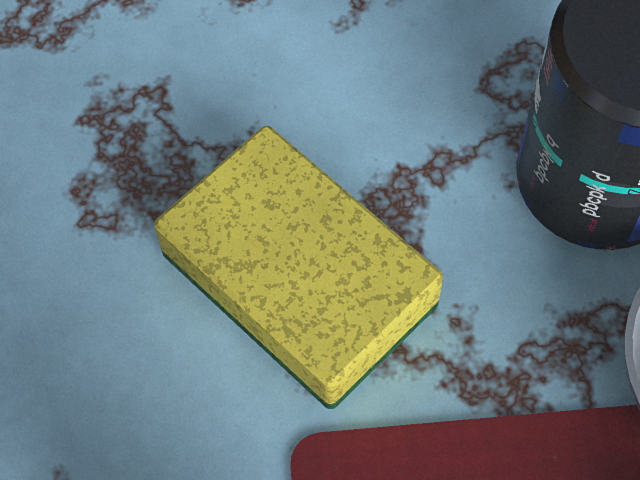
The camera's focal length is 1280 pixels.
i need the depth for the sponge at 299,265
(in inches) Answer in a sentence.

The sponge at 299,265 sits 20.4 in from the camera.

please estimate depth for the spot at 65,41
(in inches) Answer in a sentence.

The depth at the spot at 65,41 is 23.8 in.

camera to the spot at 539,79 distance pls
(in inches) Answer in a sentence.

The range from the camera to the spot at 539,79 is 19.8 in.

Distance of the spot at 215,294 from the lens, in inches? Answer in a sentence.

The spot at 215,294 lies at roughly 20.9 in from the camera.

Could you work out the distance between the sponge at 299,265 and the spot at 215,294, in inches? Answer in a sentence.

The sponge at 299,265 and the spot at 215,294 sit about 1.5 in from each other.

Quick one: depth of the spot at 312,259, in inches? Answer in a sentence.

The picture puts the spot at 312,259 at a depth of 20.5 in.

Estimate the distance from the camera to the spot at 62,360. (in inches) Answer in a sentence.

Relative to the camera, the spot at 62,360 sits at a depth of 21.1 in.

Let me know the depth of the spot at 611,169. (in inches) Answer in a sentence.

From the lens, the spot at 611,169 is about 19.3 in away.

